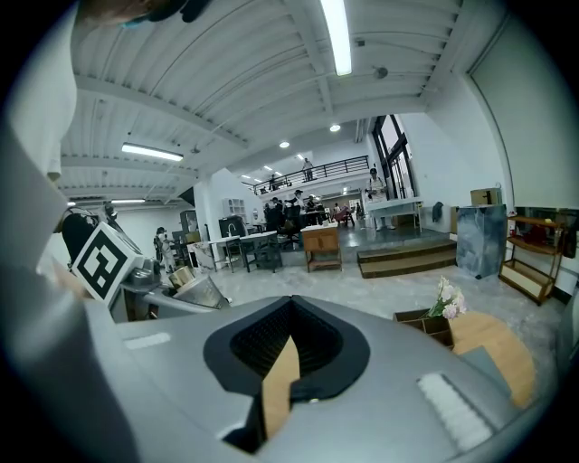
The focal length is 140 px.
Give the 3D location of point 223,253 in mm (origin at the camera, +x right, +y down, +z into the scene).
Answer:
(-1825, 632, 3407)

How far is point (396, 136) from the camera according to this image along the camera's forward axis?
9.737 feet

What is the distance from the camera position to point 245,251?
2827 millimetres

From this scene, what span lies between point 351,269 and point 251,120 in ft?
9.97

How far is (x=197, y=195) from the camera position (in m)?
3.62

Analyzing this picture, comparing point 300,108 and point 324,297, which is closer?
point 324,297

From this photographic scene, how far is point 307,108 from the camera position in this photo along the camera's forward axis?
6.160 feet

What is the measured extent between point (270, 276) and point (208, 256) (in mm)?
1987

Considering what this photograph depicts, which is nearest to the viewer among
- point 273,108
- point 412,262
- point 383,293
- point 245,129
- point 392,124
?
point 383,293

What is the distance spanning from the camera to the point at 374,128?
14.340 feet

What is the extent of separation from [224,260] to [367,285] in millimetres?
3119

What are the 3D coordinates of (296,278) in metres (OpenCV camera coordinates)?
(0.080, 0.772, 2.123)

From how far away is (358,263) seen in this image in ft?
6.80

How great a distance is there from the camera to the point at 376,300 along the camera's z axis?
45.19 inches

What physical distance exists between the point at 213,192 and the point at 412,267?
4.57 m

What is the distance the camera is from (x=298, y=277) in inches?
84.44

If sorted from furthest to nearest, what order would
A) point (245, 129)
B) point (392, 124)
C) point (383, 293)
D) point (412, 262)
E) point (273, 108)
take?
point (392, 124) → point (245, 129) → point (273, 108) → point (412, 262) → point (383, 293)

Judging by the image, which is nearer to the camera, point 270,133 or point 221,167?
point 270,133

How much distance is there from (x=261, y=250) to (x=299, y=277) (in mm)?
1054

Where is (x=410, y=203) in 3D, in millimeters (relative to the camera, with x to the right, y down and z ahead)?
(2446, -538, 2265)

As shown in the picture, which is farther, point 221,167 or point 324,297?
point 221,167

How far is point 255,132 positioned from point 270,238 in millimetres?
2162

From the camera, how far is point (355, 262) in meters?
2.21
